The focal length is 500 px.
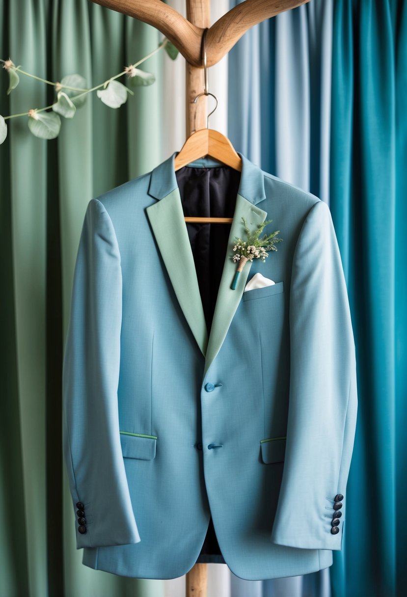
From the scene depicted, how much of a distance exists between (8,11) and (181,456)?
1.67 m

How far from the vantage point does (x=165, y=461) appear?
1297 mm

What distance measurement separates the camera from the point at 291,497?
3.97 ft

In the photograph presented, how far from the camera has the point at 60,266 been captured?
6.17 ft

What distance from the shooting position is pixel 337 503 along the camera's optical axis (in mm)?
1270

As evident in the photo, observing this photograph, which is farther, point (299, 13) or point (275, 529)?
point (299, 13)

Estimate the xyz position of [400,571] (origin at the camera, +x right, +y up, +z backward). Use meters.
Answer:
(0.73, -1.01, -1.84)

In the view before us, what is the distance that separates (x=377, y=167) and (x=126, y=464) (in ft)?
4.31

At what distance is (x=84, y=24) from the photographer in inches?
70.1

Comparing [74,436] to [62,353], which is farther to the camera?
[62,353]

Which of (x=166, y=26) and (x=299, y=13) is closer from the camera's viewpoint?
(x=166, y=26)

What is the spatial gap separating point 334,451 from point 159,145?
1207mm

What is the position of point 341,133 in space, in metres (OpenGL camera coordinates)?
(0.50, 0.59, -1.79)

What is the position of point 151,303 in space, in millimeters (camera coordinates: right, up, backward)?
(-138, -12, -1331)

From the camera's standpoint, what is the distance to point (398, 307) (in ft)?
6.05

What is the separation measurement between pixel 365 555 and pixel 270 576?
0.73 metres

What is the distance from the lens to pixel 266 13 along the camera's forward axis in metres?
1.36

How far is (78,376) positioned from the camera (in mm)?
1306

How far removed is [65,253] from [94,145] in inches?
16.6

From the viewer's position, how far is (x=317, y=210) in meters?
1.30

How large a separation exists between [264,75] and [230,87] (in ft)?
0.45
